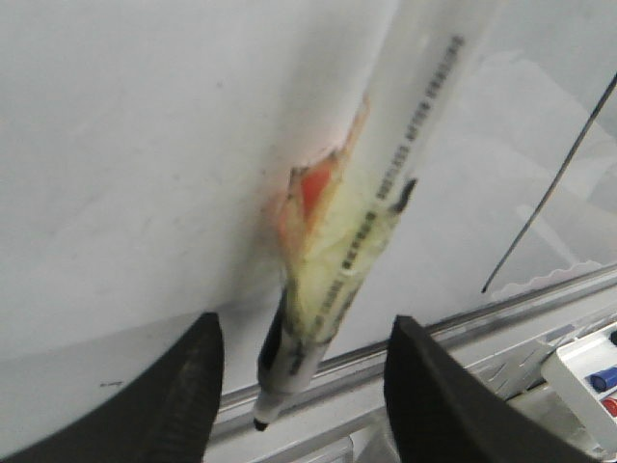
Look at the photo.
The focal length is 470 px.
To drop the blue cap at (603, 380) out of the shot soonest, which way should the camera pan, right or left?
Left
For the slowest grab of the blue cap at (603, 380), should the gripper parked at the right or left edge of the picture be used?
Left
